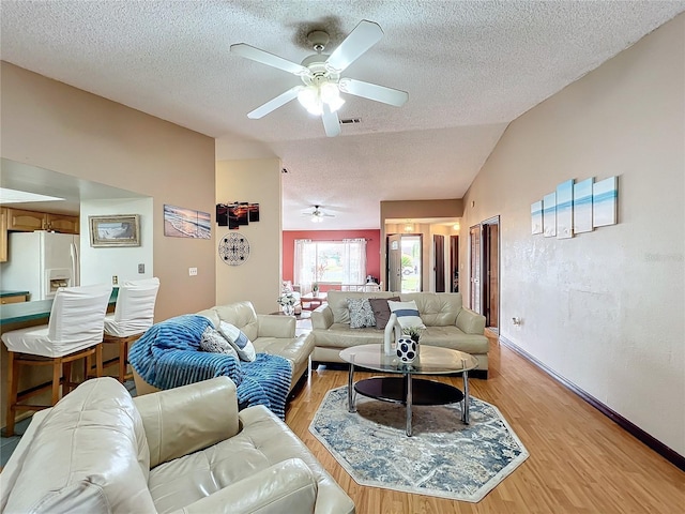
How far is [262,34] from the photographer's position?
7.47ft

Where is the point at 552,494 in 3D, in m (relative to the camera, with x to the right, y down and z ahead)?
(1.12, 1.27, 1.81)

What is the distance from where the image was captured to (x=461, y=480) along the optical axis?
191 cm

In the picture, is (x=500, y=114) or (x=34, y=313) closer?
(x=34, y=313)

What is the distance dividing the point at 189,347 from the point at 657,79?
3574 mm

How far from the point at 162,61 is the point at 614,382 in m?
4.23

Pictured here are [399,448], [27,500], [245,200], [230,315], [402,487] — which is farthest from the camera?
[245,200]

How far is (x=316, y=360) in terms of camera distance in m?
3.83

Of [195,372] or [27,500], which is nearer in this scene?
[27,500]

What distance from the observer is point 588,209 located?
294 centimetres

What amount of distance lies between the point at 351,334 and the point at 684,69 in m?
3.27

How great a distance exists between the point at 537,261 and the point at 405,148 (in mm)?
2481

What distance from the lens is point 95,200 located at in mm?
3729

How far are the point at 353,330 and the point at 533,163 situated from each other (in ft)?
9.60

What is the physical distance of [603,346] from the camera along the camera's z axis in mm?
2766

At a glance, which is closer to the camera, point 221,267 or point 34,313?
point 34,313

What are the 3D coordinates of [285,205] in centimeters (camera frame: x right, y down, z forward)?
(-138, -125, 815)

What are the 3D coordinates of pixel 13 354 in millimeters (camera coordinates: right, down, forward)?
(-2299, 684, 2365)

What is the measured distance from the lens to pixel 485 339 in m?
3.54

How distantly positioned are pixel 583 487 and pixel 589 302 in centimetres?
165

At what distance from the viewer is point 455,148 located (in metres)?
5.32

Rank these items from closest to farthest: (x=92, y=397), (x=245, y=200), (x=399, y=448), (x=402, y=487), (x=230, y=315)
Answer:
(x=92, y=397) < (x=402, y=487) < (x=399, y=448) < (x=230, y=315) < (x=245, y=200)

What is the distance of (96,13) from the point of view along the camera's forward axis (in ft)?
6.58
